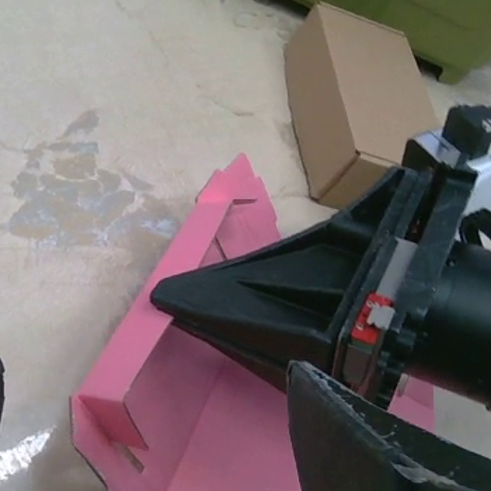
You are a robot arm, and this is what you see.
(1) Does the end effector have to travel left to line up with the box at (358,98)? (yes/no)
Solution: No.
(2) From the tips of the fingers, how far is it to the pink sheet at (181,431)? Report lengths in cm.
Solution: 12.8 cm.
